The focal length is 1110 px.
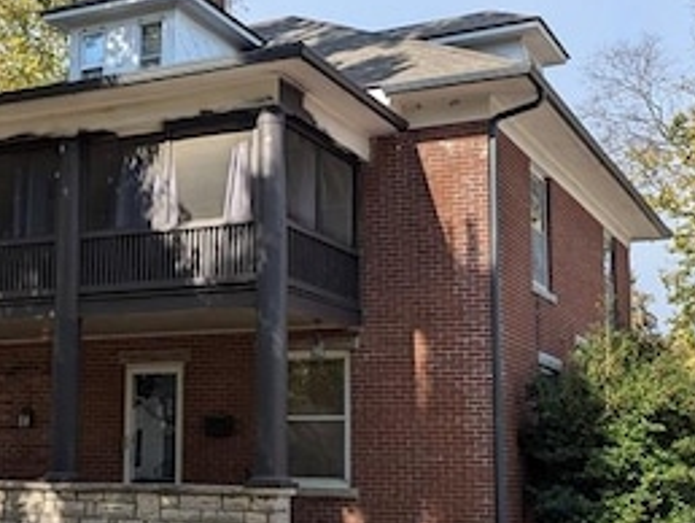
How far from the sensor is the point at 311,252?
13.2 meters

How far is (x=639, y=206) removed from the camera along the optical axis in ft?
65.9

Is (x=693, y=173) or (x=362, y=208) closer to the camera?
(x=362, y=208)

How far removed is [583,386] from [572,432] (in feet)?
2.03

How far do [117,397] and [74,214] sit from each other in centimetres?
330

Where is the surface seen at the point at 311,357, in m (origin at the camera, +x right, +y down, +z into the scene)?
(-0.49, 1.25, 14.52)

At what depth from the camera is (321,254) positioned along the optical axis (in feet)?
44.2

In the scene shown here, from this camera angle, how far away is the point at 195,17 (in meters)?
16.9

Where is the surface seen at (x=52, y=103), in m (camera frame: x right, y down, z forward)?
(-3.67, -1.96, 13.55)

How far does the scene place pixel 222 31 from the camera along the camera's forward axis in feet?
57.4

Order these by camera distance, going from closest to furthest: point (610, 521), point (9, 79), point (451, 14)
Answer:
point (610, 521) < point (451, 14) < point (9, 79)

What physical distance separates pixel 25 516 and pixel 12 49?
55.5 feet

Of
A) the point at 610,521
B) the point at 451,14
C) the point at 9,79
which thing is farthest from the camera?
the point at 9,79

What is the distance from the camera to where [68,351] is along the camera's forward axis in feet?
42.3

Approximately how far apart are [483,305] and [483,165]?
69.1 inches

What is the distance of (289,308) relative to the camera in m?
12.6

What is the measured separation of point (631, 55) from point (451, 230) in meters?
19.5

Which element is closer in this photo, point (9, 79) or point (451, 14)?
point (451, 14)

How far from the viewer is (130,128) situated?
13.5m

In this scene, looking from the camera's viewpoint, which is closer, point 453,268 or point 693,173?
point 453,268

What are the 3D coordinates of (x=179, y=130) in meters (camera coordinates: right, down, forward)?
(-2.04, -1.58, 13.35)

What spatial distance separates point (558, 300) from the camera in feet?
54.9

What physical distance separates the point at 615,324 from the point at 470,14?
609cm
